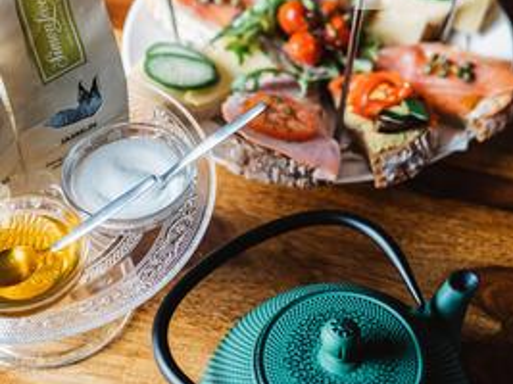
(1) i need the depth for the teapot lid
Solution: It's 0.870 m away.
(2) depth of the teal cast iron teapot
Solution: Depth: 0.866 m.
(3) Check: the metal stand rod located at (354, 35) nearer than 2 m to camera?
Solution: yes
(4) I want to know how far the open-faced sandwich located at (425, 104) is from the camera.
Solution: It's 1.108 m away.
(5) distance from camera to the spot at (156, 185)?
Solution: About 0.957 m.
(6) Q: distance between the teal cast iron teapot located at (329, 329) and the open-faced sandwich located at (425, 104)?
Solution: Around 0.274 m.
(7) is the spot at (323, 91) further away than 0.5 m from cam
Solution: yes
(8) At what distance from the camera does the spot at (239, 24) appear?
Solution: It's roughly 1.172 m from the lens.
